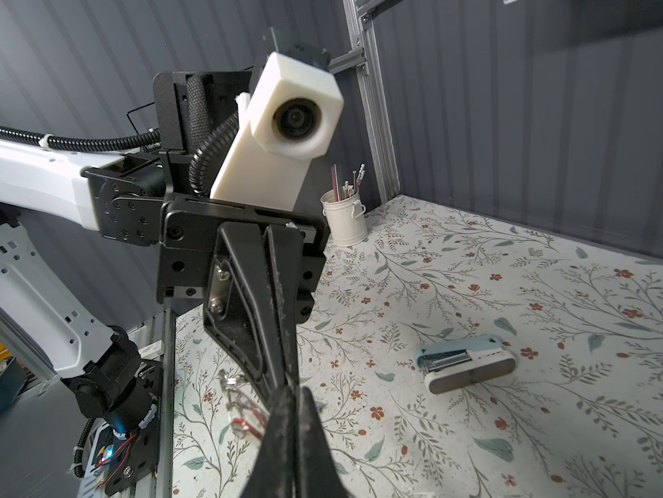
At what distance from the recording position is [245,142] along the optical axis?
12.9cm

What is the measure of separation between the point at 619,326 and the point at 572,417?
0.14 meters

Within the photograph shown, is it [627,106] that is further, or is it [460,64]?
[460,64]

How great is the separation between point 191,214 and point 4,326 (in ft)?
2.49

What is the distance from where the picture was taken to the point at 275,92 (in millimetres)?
106

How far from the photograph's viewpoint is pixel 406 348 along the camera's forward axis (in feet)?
1.41

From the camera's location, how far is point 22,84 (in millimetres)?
437

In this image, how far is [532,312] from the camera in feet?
1.41

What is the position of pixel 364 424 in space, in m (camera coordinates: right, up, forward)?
(0.038, -0.202, 0.356)

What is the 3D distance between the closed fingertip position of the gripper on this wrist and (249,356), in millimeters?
39

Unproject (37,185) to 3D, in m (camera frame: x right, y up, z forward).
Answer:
(-0.258, 0.052, 0.211)

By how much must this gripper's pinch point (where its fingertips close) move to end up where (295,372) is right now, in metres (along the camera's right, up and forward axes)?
(-0.001, 0.005, 0.011)

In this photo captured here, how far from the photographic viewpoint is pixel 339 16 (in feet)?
2.27

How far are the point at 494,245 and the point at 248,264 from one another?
1.832ft

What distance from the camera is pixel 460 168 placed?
2.272 feet

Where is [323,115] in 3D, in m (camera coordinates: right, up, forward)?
(-0.004, 0.054, 0.121)

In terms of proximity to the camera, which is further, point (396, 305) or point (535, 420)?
point (396, 305)

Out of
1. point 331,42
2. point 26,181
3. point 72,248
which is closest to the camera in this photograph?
point 26,181

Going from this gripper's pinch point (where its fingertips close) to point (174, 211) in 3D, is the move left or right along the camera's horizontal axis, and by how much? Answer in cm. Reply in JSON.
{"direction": "left", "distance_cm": 6.4}

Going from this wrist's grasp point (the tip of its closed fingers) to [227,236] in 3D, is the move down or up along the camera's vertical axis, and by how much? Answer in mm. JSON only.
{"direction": "up", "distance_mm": 54}

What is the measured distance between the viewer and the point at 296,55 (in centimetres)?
11.3

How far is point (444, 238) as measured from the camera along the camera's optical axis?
2.063ft

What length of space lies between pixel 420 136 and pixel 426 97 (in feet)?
0.30

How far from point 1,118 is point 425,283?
2.737ft

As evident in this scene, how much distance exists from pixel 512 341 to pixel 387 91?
63.7 centimetres

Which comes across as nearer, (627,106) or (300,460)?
(300,460)

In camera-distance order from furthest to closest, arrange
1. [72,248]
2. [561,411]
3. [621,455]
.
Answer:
[72,248] → [561,411] → [621,455]
